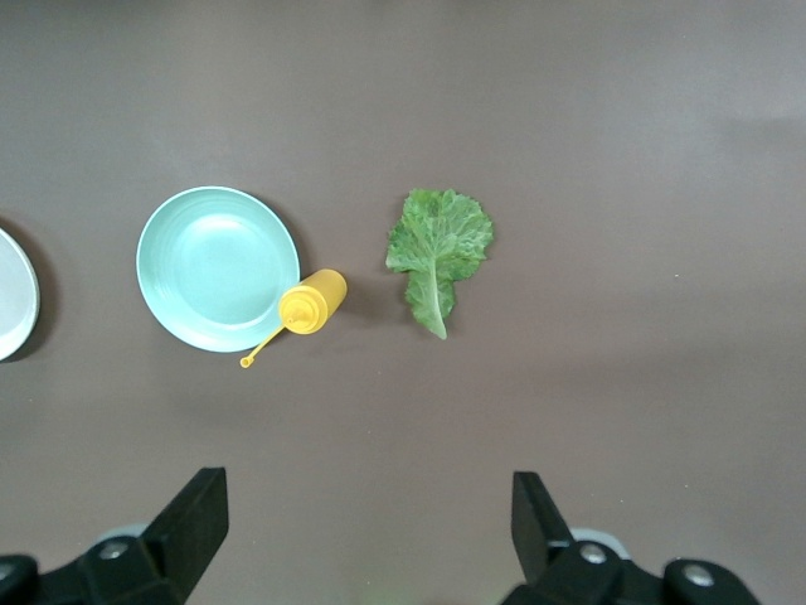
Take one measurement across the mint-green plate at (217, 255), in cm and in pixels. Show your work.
Real size: about 19.9 cm
Opposite edges: (183, 341), (247, 194)
Size in pixels = sqrt((247 - 183)^2 + (341 - 194)^2) = 160 px
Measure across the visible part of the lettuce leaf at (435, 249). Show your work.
Real size: about 14.0 cm
Opposite edges: (409, 302), (462, 195)
Size in pixels = sqrt((462 - 409)^2 + (302 - 195)^2) = 119 px
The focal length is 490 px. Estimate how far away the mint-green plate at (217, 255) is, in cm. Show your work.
Distance from the camera = focal length * real size / size in pixels = 490 * 19.9 / 160 = 60.9 cm
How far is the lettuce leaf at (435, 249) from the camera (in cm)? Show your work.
Distance from the camera = focal length * real size / size in pixels = 490 * 14.0 / 119 = 57.6 cm
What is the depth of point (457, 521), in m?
0.662
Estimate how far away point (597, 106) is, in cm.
54.8
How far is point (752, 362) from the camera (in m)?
0.599
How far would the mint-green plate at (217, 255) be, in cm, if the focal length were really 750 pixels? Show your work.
Distance from the camera = focal length * real size / size in pixels = 750 * 19.9 / 160 = 93.3 cm
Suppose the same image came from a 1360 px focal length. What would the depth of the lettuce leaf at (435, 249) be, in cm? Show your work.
Distance from the camera = focal length * real size / size in pixels = 1360 * 14.0 / 119 = 160.0 cm
